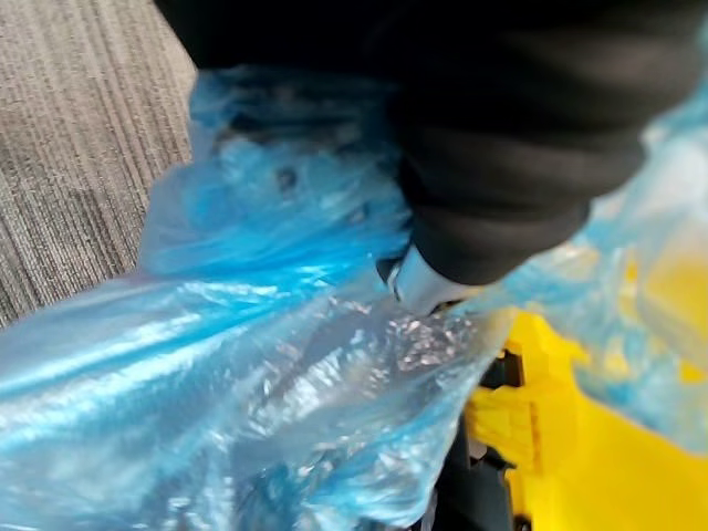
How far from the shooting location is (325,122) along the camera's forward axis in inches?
2.96

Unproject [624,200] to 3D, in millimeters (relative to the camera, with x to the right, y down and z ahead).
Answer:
(131, -37, 168)

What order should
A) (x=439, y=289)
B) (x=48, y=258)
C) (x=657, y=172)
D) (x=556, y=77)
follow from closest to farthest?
(x=556, y=77) < (x=439, y=289) < (x=657, y=172) < (x=48, y=258)

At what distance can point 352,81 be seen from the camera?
2.58 inches

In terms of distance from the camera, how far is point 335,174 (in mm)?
83

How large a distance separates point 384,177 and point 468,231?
0.03m

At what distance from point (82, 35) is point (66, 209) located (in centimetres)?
22.5

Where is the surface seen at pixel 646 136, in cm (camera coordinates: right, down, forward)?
(11.6, -5.7, 13.7)

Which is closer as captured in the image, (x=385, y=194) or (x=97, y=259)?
(x=385, y=194)

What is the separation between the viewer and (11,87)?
1.285 ft

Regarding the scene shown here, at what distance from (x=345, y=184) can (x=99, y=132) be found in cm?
53.2

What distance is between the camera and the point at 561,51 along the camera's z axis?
0.124ft

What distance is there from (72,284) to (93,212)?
0.10 metres

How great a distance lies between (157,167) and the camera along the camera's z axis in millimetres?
484

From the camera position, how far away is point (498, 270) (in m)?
0.06

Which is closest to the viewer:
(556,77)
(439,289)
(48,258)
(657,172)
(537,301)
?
(556,77)

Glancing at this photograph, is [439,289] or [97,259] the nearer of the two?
[439,289]

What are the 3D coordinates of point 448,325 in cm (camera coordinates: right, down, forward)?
(3.4, 2.1, 13.6)

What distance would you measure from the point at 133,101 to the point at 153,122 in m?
0.03

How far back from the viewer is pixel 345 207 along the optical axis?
87mm

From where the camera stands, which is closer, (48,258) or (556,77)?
(556,77)

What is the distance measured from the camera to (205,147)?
0.285 ft

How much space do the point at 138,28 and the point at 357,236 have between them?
1.907ft
